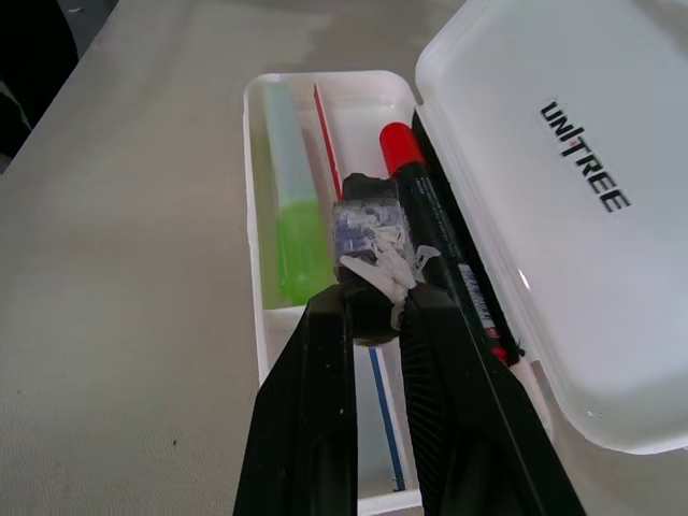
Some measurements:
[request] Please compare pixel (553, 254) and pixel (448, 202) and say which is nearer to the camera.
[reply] pixel (553, 254)
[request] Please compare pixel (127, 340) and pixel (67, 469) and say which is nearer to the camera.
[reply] pixel (67, 469)
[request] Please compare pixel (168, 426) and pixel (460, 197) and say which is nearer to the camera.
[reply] pixel (168, 426)
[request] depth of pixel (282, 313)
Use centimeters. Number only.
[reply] 16.5
